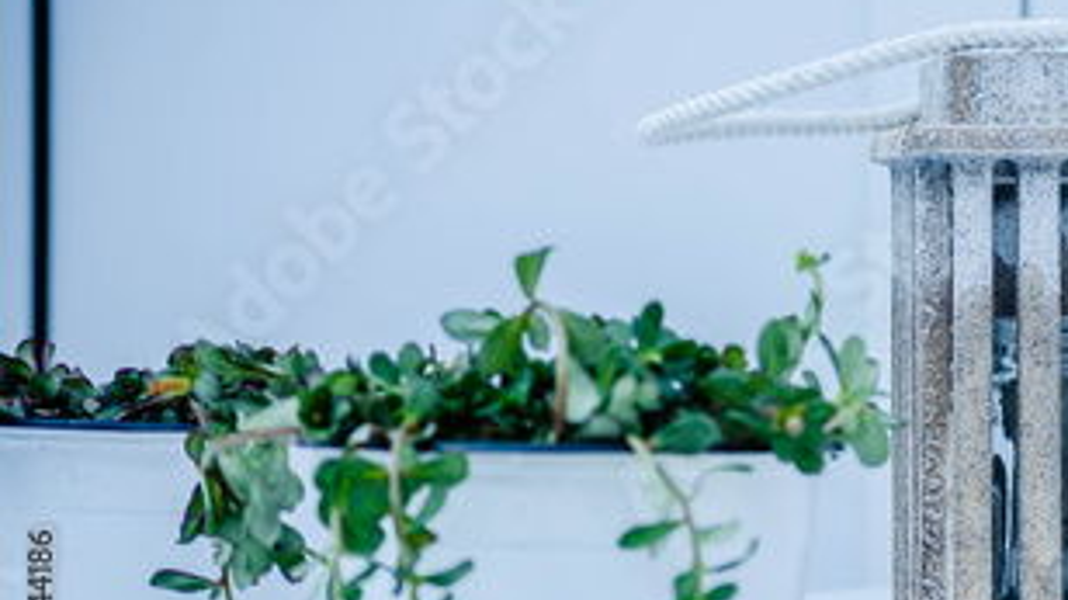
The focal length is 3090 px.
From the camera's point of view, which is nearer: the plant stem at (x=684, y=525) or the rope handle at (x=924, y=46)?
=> the plant stem
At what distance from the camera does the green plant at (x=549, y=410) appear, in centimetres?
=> 92.6 centimetres
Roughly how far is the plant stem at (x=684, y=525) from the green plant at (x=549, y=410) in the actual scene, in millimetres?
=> 56 millimetres
